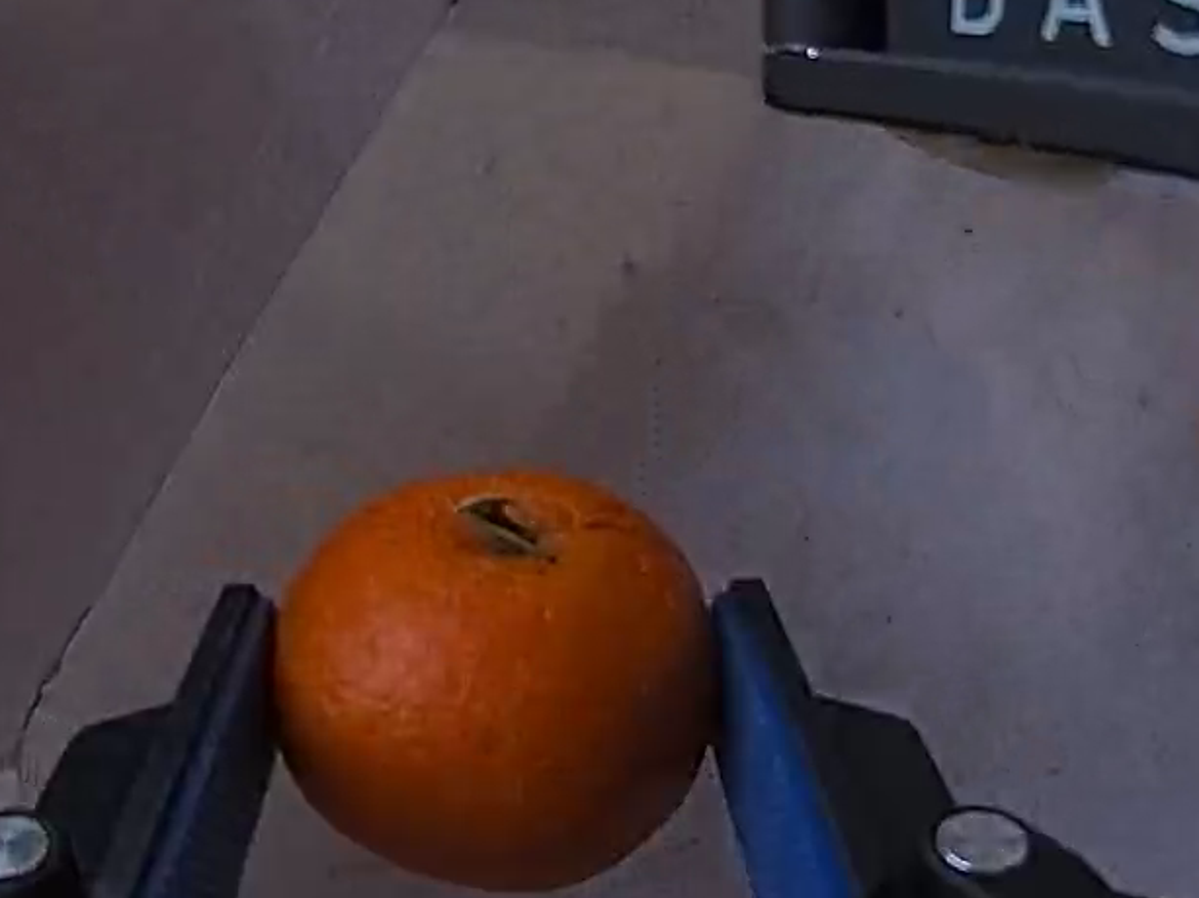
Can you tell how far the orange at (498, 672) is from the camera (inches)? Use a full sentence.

In camera coordinates, the orange at (498, 672) has a depth of 3.9 inches.

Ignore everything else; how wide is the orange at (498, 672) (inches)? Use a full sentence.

The estimated width of the orange at (498, 672) is 1.6 inches.

